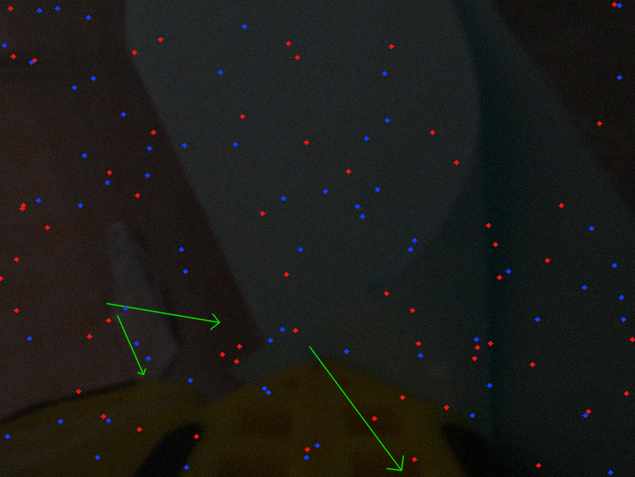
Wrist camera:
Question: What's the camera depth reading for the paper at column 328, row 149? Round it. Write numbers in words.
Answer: seven centimetres

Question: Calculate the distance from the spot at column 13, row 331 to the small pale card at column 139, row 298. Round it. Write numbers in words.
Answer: forty-two centimetres

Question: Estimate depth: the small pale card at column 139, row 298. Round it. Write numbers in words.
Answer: twenty-four centimetres

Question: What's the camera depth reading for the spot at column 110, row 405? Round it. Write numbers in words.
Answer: ten centimetres

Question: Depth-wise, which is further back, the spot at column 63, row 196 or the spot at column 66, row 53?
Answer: the spot at column 63, row 196

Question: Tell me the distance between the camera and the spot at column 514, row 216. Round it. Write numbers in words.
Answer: five centimetres

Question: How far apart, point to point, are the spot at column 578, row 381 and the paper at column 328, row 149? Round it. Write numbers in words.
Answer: five centimetres

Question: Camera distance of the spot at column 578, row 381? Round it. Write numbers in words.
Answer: five centimetres

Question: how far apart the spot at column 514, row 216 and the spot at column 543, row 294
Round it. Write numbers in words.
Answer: one centimetre

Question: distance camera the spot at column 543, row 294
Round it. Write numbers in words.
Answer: five centimetres

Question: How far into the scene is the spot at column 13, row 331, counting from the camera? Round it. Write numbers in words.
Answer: fifty-two centimetres

